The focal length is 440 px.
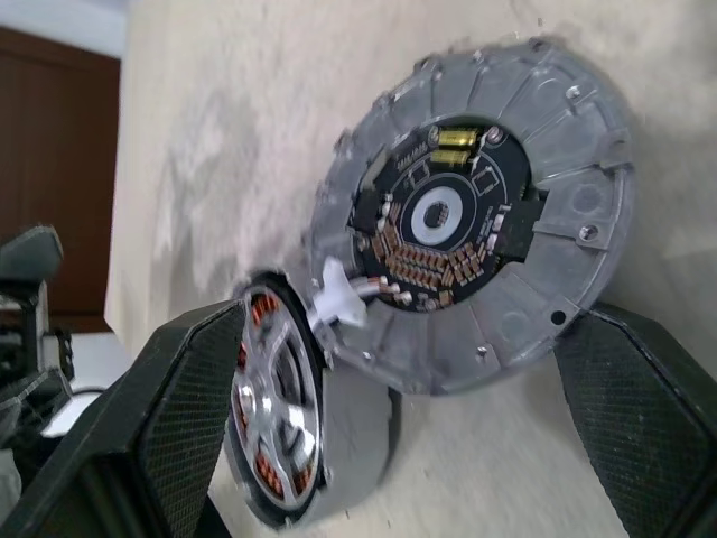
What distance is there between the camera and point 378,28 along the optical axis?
0.535 ft

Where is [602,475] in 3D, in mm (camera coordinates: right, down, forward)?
(45, 38, 79)

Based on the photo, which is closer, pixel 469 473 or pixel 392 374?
pixel 392 374

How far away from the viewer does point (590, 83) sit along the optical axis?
89mm

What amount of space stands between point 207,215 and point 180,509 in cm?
26.8

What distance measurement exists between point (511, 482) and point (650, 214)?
0.076m

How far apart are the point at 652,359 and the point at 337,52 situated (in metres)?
0.166

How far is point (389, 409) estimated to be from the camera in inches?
5.56

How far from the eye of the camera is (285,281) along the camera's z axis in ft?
0.527

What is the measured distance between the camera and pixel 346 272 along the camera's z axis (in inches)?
4.91

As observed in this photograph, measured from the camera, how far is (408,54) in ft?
0.491

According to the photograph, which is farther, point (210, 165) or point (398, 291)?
point (210, 165)

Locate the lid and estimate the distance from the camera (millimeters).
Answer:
(483,213), 103 millimeters

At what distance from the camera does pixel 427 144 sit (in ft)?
0.389

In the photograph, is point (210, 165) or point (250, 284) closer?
point (250, 284)

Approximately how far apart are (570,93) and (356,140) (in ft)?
0.199

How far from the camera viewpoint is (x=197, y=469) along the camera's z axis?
0.073 meters

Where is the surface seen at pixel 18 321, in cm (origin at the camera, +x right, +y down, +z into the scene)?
(-19.0, 3.0, 24.7)
